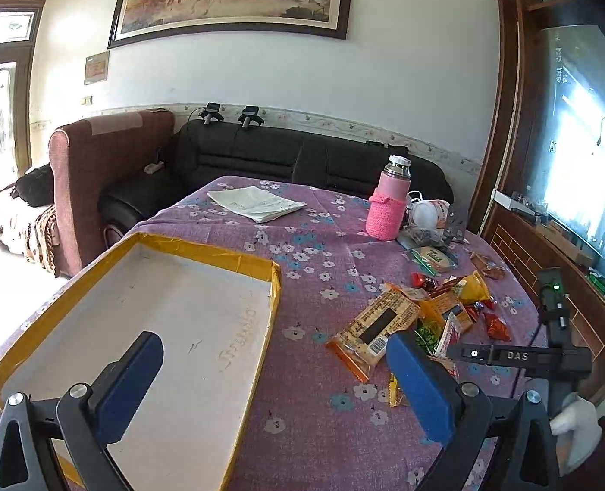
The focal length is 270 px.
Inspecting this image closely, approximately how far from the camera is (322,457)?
174 mm

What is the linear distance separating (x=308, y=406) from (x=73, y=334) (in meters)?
0.264

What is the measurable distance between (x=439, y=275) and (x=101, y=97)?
265.8cm

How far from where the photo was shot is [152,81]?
60.46 inches

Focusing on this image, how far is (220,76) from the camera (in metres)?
1.540

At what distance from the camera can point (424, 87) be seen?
1496mm

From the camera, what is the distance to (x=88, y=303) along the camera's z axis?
0.775 feet

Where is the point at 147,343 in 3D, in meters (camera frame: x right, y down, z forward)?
(-0.061, 0.039, 0.087)

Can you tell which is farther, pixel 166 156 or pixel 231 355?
pixel 166 156

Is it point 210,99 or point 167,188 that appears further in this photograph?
point 210,99

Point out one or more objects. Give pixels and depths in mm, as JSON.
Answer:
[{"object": "shallow yellow-rimmed box", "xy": [274, 284], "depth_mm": 316}, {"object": "paper booklet", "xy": [257, 204], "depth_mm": 630}, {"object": "black sofa", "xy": [287, 154], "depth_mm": 1543}, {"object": "maroon armchair", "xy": [102, 180], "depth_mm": 1097}, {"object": "pink-sleeved flask", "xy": [389, 206], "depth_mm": 542}, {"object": "orange cracker pack", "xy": [378, 327], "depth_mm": 293}]

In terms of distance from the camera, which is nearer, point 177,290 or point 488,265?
point 177,290

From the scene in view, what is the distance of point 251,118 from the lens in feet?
5.165

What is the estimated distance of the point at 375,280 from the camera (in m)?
0.436

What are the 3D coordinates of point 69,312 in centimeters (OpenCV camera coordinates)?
(-26.2, 7.4, 20.7)

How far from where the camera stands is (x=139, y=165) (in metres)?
1.381

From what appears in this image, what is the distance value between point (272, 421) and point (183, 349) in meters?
0.118

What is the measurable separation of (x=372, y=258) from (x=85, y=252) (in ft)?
4.771
